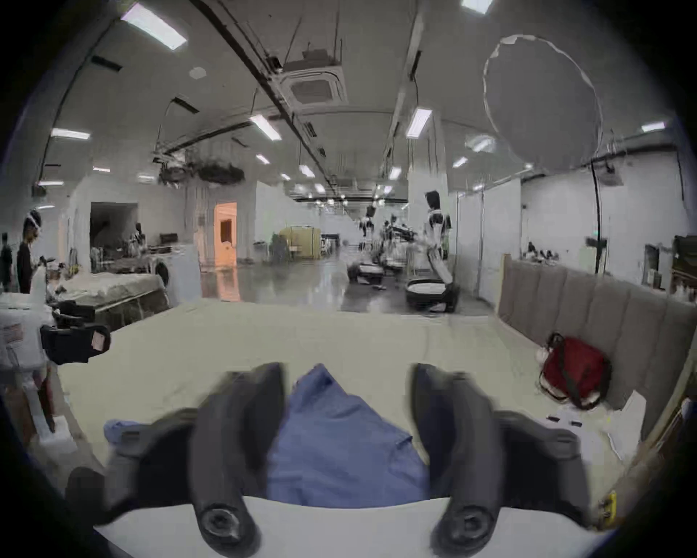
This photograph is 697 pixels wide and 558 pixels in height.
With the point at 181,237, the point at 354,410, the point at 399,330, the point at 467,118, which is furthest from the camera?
the point at 181,237

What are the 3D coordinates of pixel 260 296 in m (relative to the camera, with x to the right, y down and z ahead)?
(-1.453, 0.283, 3.180)

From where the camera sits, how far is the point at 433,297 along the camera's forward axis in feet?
7.938

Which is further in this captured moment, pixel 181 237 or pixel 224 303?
pixel 181 237

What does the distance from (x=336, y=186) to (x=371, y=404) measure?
28.657ft

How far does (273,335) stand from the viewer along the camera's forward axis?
2.696 ft

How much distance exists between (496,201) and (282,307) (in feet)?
10.338

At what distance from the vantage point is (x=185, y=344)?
638 millimetres

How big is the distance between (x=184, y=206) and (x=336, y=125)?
638.9 cm

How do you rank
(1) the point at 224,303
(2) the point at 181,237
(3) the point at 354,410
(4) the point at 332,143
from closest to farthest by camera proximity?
(3) the point at 354,410, (1) the point at 224,303, (2) the point at 181,237, (4) the point at 332,143

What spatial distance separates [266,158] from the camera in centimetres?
719.7

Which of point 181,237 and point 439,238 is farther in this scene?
point 181,237

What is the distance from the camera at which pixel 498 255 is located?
2431 mm

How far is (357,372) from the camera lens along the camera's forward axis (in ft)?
1.947

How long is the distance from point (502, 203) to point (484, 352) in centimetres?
265.2

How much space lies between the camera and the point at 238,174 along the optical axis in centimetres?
612.4

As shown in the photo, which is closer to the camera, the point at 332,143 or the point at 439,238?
the point at 439,238

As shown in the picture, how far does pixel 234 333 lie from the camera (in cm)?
79.6

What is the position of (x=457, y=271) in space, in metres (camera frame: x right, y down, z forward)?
(2.221, -0.159, 3.806)

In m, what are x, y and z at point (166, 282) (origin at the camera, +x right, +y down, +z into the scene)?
(-2.475, 0.037, 2.081)

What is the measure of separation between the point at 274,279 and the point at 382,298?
105.98 inches

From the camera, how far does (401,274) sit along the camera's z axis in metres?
5.021

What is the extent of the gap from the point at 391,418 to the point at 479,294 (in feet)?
10.897
